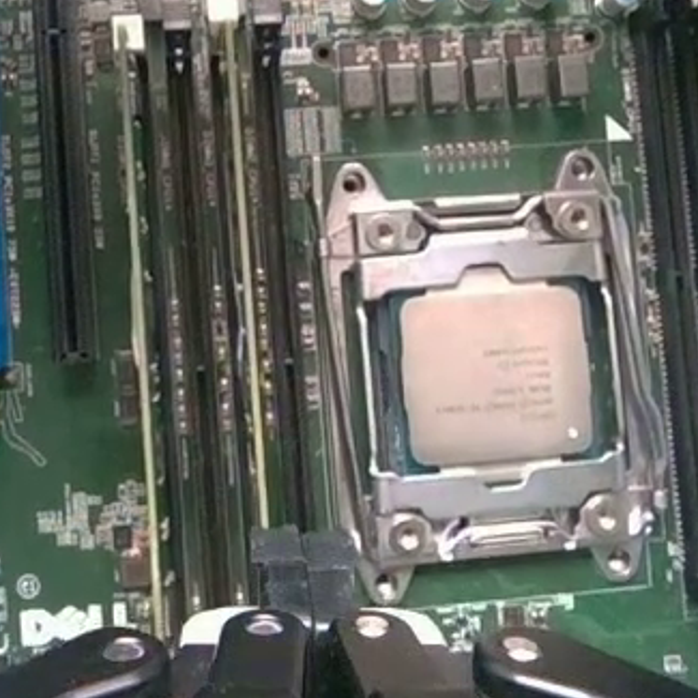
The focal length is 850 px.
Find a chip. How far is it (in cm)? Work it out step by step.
Pixel: (497, 353)
Endpoints: (490, 270), (501, 463)
Size in the image = sqrt((501 - 490)**2 + (463 - 270)**2) = 193 px
Physical size ~ 4.4 cm
Depth = focal length * physical size / size in the image = 850 * 4.4 / 193 = 19.4 cm
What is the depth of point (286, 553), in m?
0.146
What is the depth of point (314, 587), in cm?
13.6
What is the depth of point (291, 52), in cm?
20.6
